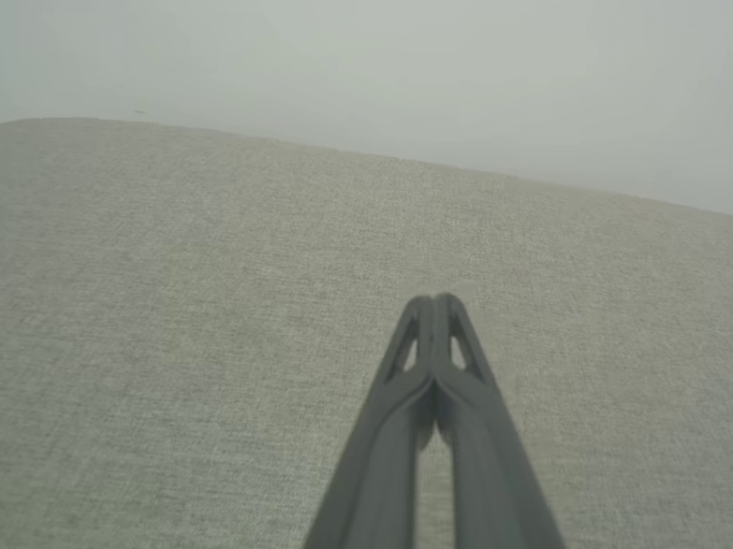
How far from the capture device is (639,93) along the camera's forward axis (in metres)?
0.50

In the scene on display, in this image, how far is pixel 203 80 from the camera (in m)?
0.60

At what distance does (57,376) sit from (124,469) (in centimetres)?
5.9

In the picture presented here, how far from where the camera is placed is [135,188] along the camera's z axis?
0.34 metres

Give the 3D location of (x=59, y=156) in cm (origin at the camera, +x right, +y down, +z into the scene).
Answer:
(-22.6, -8.8, 38.5)

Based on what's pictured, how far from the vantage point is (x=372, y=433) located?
2.82 inches

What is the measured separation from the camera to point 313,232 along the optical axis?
308 millimetres

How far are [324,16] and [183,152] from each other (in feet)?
0.80

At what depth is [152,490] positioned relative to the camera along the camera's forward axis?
17.7cm

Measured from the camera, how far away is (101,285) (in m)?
0.26

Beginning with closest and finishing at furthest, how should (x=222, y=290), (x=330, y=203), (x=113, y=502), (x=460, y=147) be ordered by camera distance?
(x=113, y=502), (x=222, y=290), (x=330, y=203), (x=460, y=147)

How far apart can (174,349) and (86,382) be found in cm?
3.4

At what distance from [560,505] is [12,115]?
2.605 ft

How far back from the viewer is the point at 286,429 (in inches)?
7.67

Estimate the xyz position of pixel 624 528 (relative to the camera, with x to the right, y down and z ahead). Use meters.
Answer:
(0.100, 0.101, 0.164)

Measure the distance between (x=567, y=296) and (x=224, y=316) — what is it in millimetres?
192

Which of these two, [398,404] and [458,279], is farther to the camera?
[458,279]

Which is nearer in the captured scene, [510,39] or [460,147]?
[510,39]

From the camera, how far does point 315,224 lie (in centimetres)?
31.4

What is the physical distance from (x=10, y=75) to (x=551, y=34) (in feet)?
2.17

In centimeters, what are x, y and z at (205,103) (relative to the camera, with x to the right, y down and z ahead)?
(-19.7, -21.4, 61.6)

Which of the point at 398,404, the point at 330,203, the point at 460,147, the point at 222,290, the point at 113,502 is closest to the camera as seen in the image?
the point at 398,404

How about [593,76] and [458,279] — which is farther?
[593,76]
